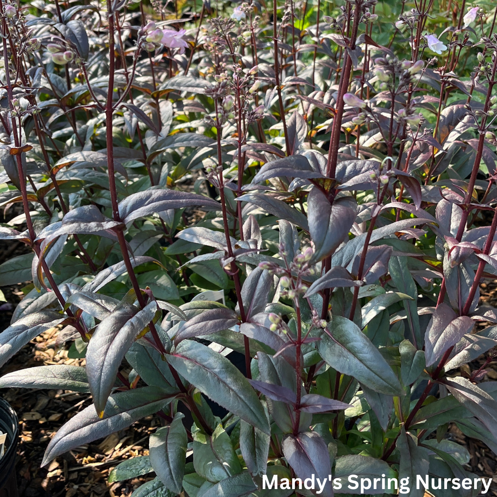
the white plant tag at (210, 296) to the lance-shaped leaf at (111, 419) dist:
17 cm.
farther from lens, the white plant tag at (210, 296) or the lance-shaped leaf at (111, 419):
The white plant tag.
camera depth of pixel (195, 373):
54 cm.
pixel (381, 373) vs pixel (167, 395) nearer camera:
Pixel (381, 373).
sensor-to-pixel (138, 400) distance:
58 cm.
